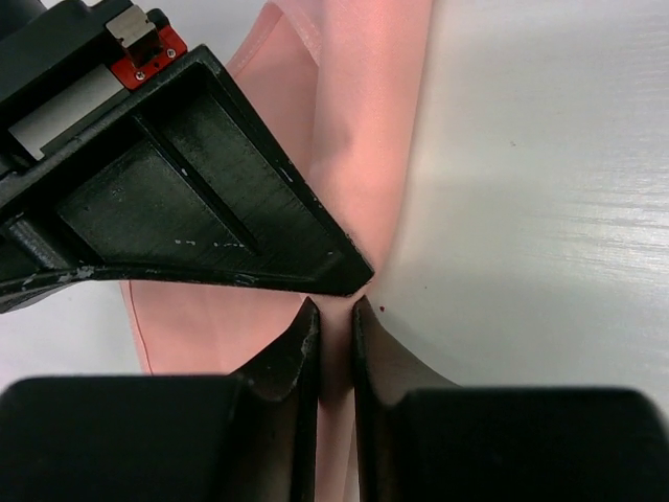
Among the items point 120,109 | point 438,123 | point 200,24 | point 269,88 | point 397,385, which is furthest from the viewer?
point 200,24

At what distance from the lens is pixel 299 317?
123 mm

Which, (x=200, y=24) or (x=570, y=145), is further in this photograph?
(x=200, y=24)

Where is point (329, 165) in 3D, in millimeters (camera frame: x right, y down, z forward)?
(-4, -31, 148)

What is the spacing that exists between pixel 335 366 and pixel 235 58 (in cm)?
15.7

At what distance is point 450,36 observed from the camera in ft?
0.484

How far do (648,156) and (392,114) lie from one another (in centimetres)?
7.9

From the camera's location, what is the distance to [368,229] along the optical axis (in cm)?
14.7

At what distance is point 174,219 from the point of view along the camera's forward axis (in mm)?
110

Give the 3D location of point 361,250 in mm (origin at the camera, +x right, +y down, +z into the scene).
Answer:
(7, -1, 145)

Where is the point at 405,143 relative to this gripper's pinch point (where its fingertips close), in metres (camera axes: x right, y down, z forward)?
(0.025, -0.058, 0.000)

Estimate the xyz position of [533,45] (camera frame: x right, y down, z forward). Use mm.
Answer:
(63, -68, 132)

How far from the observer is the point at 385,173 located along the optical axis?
0.487 ft

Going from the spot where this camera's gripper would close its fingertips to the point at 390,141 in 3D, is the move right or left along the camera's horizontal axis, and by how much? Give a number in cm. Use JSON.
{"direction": "right", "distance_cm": 2.0}

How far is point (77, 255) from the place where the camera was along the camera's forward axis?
3.97 inches

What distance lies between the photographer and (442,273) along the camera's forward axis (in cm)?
14.2

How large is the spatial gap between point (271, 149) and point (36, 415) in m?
0.093

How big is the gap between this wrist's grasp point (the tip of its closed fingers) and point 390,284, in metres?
0.021

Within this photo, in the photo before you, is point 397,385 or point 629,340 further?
point 629,340

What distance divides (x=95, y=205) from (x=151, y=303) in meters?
0.131

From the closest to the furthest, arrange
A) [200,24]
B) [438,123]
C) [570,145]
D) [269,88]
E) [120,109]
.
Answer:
[120,109]
[570,145]
[438,123]
[269,88]
[200,24]

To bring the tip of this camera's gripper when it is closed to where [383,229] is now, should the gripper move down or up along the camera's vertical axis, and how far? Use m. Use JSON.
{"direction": "up", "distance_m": 0.027}

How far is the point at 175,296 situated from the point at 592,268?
18.6 cm

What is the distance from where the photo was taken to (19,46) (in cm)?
9.1

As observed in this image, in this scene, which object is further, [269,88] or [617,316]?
[269,88]

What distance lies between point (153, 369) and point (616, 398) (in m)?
0.228

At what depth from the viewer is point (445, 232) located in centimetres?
14.3
